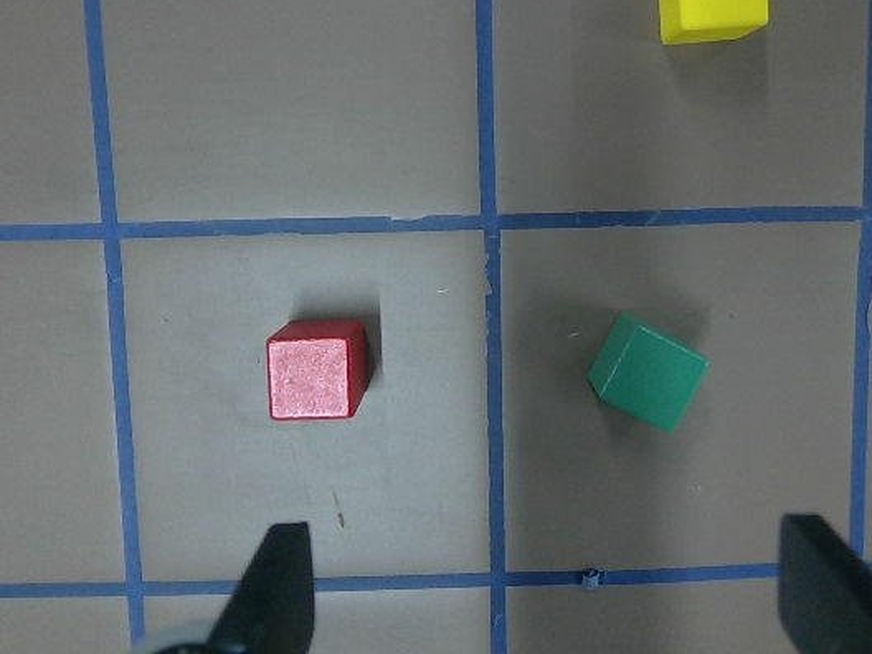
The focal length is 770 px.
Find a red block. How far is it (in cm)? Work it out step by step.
Location: (316, 357)
Edge pixels: (317, 321), (317, 418)
Size in the image = 418 - 321 = 97 px
True size ≈ 6.0 cm
Depth = focal length · true size / size in the image = 770 · 6.0 / 97 = 47.6 cm
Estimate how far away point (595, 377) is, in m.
0.473
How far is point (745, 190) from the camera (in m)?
0.485
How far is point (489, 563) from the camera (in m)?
0.509
